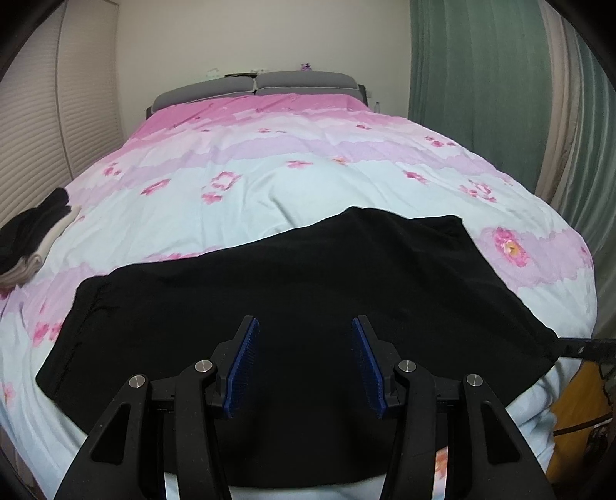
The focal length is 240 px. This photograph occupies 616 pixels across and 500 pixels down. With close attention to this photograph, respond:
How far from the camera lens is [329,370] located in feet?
0.514

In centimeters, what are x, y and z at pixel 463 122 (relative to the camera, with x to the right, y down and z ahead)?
(122.6, -108.5, 130.3)

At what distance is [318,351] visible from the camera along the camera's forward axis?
0.168 m

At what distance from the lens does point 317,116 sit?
919 millimetres

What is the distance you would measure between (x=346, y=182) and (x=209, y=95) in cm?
177.9

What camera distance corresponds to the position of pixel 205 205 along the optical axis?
34.8cm

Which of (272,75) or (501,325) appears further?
(272,75)

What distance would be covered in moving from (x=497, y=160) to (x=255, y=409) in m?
1.885

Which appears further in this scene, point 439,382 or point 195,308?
point 195,308

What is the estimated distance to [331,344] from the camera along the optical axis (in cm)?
17.2

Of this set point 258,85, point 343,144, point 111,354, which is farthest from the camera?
point 258,85

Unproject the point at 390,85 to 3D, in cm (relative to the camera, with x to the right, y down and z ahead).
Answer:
(84.9, -177.6, 178.9)

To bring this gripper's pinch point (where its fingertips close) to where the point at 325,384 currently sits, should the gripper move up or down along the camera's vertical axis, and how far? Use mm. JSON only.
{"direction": "down", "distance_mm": 51}

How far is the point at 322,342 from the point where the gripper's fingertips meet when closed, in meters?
0.053

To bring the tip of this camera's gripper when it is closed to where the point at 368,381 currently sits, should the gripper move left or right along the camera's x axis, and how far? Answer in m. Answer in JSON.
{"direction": "right", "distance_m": 0.024}

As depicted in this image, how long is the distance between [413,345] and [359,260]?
0.103m

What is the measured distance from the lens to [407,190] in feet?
1.278

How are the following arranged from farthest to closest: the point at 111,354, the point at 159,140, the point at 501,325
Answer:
the point at 159,140, the point at 501,325, the point at 111,354

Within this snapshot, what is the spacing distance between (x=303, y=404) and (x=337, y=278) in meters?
0.123

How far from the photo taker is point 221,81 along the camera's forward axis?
4.708 feet

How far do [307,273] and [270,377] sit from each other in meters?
0.108

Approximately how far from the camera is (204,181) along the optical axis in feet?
1.324

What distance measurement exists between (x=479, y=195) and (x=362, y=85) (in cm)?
194.7

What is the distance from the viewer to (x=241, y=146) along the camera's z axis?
20.55 inches

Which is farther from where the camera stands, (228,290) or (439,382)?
(228,290)

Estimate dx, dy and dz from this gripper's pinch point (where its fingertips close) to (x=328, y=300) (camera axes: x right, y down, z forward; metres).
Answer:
(0.020, 0.000, 0.077)

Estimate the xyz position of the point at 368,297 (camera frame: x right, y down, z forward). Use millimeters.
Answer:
(56, 32, 208)
